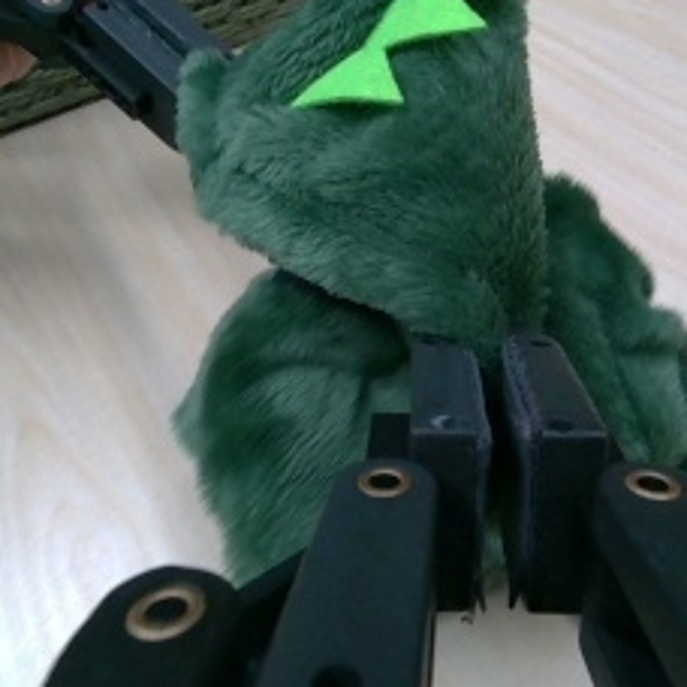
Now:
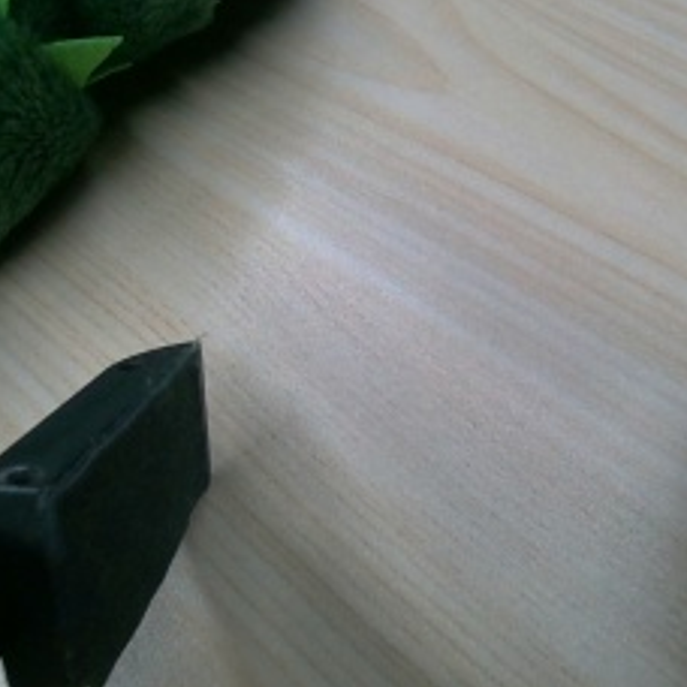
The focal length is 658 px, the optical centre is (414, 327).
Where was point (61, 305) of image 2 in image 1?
hidden
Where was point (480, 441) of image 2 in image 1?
out of view
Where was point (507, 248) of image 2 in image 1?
out of view
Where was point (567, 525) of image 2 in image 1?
out of view
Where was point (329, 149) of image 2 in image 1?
hidden
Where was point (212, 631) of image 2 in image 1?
out of view
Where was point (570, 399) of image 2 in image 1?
out of view
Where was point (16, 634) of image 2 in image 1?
on the gripper
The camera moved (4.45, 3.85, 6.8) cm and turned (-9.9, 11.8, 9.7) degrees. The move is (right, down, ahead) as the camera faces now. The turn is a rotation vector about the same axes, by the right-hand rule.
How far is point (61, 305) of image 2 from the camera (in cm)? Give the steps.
Same point in image 1: hidden, so can't triangulate
Depth: about 11.8 cm
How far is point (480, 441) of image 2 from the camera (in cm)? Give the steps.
Same point in image 1: out of view, so can't triangulate
Depth: about 10.5 cm
